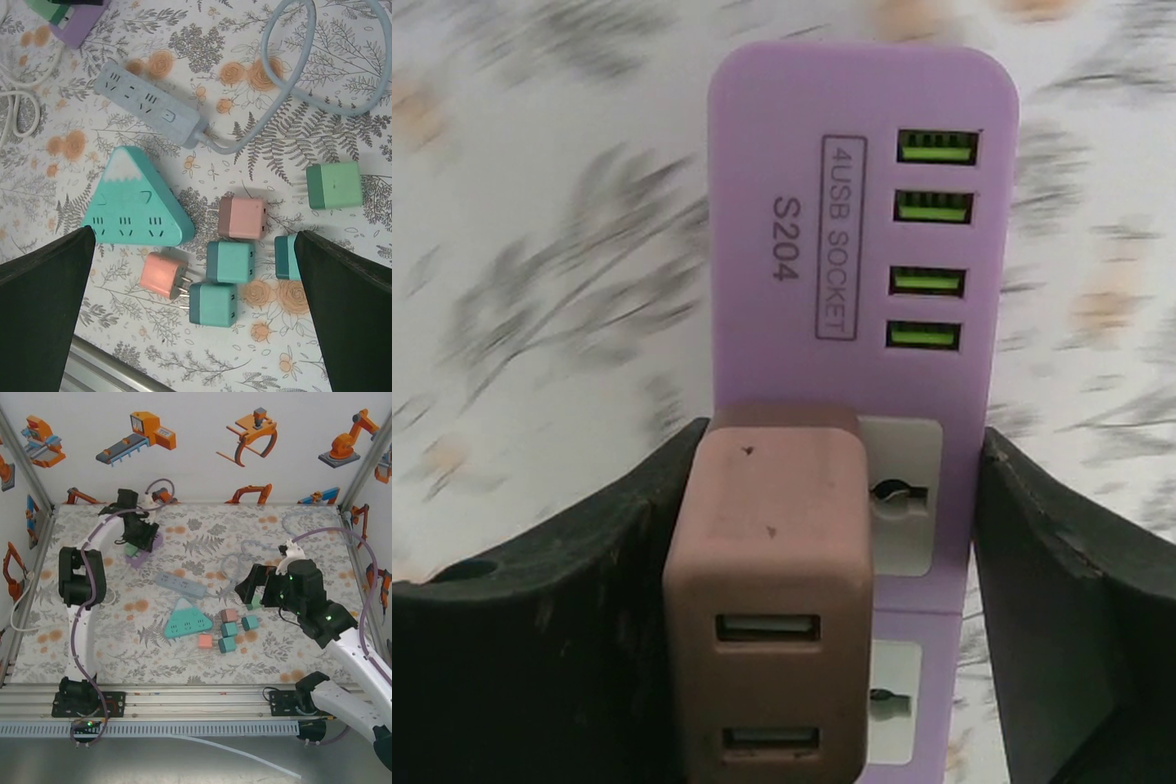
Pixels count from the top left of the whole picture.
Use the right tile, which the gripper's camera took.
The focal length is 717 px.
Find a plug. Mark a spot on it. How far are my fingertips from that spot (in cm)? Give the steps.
Where the fingertips would meet: at (845, 438), depth ≈ 14.9 cm
Plug: at (770, 622), depth ≈ 8.8 cm
Forward = object depth - fingertip depth = 8.8 - 14.9 = -6.1 cm
Right of the fingertips ≈ -1.0 cm
Down from the fingertips ≈ 1.5 cm
Straight-line distance = sqrt(forward^2 + right^2 + down^2) = sqrt((-6.1)^2 + (-1.0)^2 + 1.5^2) = 6.4 cm
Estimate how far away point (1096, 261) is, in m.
0.153
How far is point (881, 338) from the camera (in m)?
0.122
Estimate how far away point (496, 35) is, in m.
0.136
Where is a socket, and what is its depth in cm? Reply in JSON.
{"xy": [790, 185], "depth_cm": 11.3}
